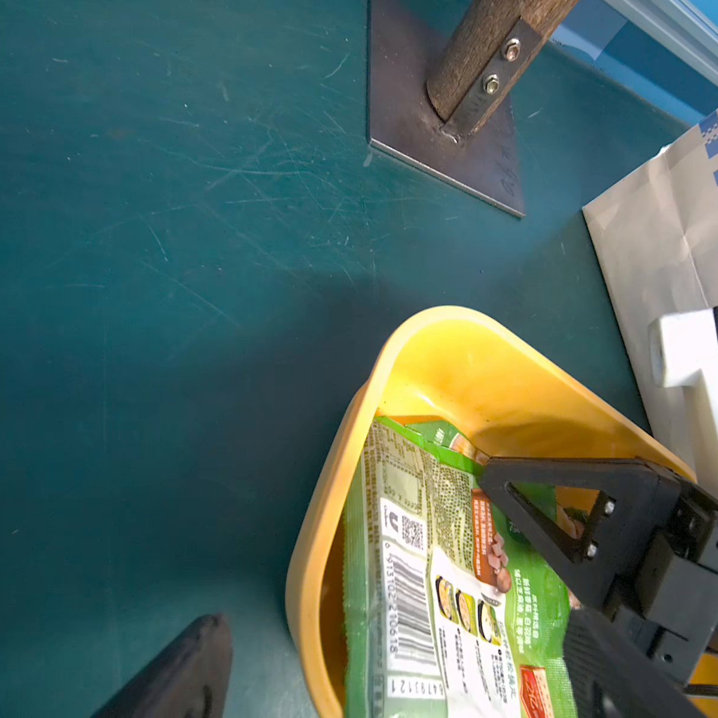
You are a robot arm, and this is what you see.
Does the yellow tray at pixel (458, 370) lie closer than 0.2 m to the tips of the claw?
yes

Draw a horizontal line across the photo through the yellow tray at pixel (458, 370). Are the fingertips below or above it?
below

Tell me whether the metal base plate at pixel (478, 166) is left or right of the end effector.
right

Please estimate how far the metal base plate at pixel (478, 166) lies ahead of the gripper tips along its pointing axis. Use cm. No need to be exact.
27 cm

